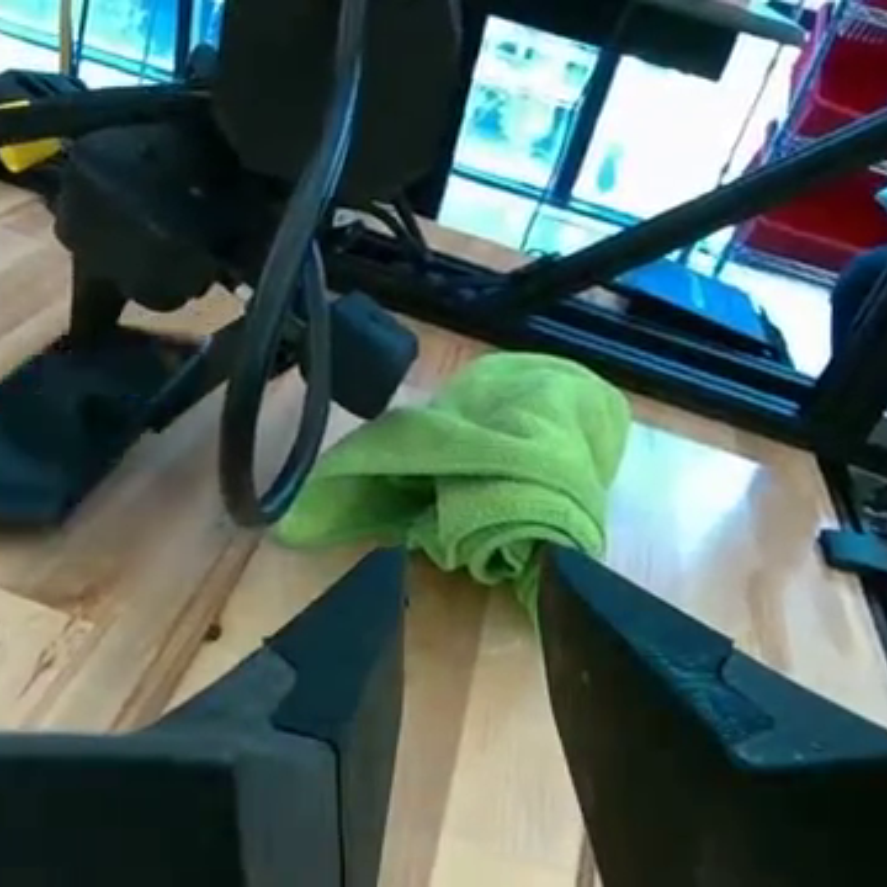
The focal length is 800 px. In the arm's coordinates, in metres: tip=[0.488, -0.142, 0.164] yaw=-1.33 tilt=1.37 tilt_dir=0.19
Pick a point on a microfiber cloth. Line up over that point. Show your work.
Microfiber cloth: pixel (471, 479)
Going straight down, the gripper lands: below the picture
Offset right in the picture ≈ 0.039 m
Offset up in the picture ≈ 0.181 m
Picture right, in the arm's axes = (cos(yaw), sin(yaw)) = (cos(-1.33), sin(-1.33)) = (0.238, -0.971)
Picture up, in the arm's axes = (-sin(yaw), cos(yaw)) = (0.971, 0.238)
Move = offset right * picture right + offset up * picture up = 0.039 * (0.238, -0.971) + 0.181 * (0.971, 0.238) = (0.185, 0.005) m
New position = tip + move = (0.488, -0.142) + (0.185, 0.005) = (0.673, -0.137) m
Length of the move = sqrt(0.185^2 + 0.005^2) = 0.185 m
Lined up already (within 0.02 m)? 0.185 >= 0.02, so no
